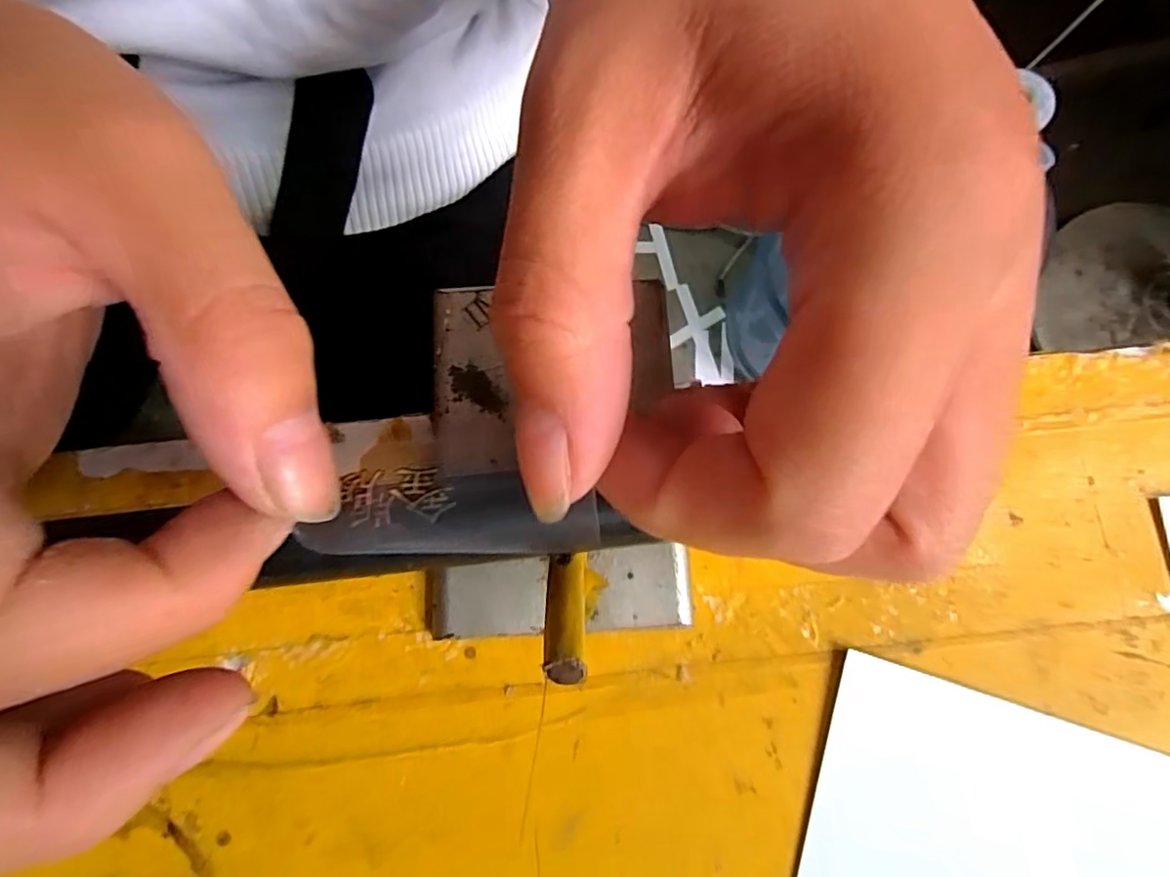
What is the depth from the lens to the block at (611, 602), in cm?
13.5
